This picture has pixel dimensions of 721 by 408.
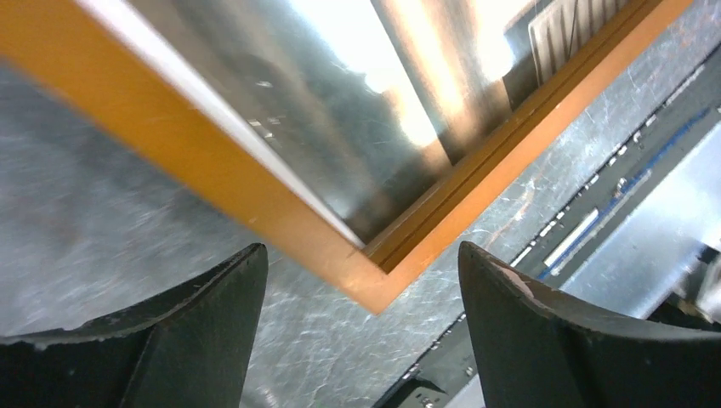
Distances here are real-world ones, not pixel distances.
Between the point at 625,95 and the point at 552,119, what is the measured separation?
121 mm

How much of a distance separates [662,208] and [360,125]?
444mm

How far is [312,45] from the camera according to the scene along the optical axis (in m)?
0.130

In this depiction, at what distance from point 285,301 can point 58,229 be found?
10.5cm

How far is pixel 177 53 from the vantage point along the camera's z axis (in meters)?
0.113

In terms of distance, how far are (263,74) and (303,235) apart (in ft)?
0.199

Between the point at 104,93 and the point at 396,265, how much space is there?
0.134 m

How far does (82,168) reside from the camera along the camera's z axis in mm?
118

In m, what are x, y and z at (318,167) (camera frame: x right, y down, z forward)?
(-0.021, -0.017, 0.160)

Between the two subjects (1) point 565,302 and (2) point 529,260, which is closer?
(1) point 565,302

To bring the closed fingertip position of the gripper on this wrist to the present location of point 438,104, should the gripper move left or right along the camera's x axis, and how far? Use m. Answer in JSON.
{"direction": "right", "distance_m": 0.036}

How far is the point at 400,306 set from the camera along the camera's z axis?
0.256 metres

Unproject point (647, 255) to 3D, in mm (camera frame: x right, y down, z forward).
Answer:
(386, 69, 500)

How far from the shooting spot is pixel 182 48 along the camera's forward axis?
11.3 cm

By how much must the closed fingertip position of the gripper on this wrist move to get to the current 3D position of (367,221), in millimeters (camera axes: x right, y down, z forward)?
(3, -10, 41)

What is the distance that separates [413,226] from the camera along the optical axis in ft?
0.627

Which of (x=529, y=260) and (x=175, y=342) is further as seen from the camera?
(x=529, y=260)

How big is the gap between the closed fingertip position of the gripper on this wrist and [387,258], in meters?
0.039

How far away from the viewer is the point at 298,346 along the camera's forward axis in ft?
0.727

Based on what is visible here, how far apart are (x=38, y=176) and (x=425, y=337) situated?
0.874 ft

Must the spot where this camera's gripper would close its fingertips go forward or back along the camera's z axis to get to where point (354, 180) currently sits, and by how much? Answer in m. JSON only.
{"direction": "forward", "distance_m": 0.024}

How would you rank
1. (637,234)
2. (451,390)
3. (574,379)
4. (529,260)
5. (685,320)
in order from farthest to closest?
(685,320), (637,234), (451,390), (529,260), (574,379)

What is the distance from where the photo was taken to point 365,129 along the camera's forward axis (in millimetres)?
160

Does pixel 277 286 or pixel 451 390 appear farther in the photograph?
pixel 451 390

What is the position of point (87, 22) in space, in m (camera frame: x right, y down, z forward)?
(-0.064, -0.042, 0.083)

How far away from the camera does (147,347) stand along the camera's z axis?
0.068 m

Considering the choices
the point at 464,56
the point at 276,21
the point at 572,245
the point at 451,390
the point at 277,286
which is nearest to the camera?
the point at 276,21
